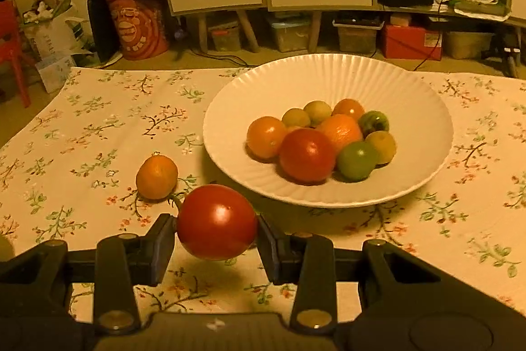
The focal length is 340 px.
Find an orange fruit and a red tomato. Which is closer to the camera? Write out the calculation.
Orange fruit: at (155, 180), depth ≈ 26.4 cm
Red tomato: at (216, 220), depth ≈ 13.5 cm
Compare the depths: 13.5 < 26.4
Closer: red tomato
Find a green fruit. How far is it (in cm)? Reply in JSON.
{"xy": [358, 157], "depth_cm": 21.3}
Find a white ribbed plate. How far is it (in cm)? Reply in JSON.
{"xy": [421, 125], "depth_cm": 24.2}
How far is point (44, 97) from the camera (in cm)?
138.9
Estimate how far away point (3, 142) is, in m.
1.139
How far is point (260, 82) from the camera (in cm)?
32.7
